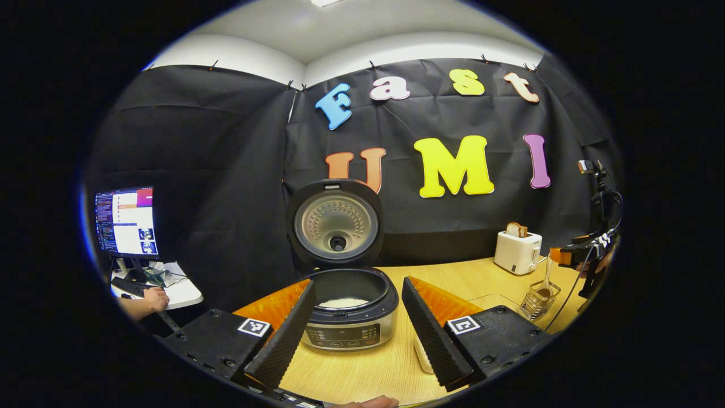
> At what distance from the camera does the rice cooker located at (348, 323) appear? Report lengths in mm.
205 mm.
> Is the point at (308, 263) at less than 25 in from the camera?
Yes.
